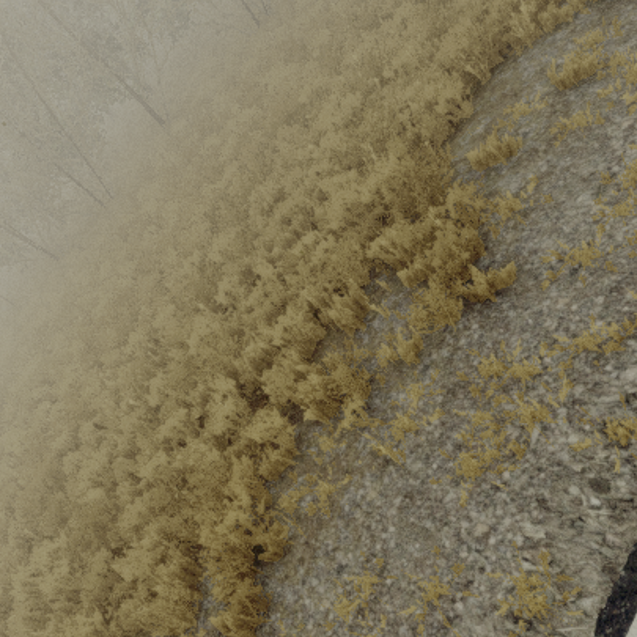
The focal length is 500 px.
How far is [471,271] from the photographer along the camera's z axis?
5202mm

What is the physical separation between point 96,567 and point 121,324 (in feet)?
20.1

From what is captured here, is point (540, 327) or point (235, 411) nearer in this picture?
point (540, 327)

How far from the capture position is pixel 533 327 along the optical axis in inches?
177

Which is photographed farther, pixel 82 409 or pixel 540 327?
pixel 82 409

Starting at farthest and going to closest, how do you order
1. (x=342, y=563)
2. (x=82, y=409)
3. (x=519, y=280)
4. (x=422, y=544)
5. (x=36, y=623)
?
(x=82, y=409)
(x=36, y=623)
(x=519, y=280)
(x=342, y=563)
(x=422, y=544)

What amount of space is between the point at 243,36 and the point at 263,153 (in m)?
11.5

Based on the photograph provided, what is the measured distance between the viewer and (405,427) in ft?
14.6

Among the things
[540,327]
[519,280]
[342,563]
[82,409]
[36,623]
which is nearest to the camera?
[342,563]

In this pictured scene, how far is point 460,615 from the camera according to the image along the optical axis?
3.33 meters

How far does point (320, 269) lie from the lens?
274 inches

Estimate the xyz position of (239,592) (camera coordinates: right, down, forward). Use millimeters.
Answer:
(-698, 2448, 4159)

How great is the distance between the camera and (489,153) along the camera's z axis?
240 inches

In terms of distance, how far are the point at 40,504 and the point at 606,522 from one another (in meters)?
8.23

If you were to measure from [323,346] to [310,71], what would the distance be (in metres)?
8.49

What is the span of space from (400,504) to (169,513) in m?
3.01

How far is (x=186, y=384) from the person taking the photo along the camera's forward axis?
7.29m

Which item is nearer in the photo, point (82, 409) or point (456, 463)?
point (456, 463)

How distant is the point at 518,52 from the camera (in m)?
7.38

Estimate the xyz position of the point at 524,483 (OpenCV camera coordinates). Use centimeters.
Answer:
(145, 119, 368)

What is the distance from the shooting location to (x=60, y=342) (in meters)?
13.1

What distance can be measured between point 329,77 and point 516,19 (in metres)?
4.32

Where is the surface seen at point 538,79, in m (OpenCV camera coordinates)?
(2.47, -2.69, 6.69)
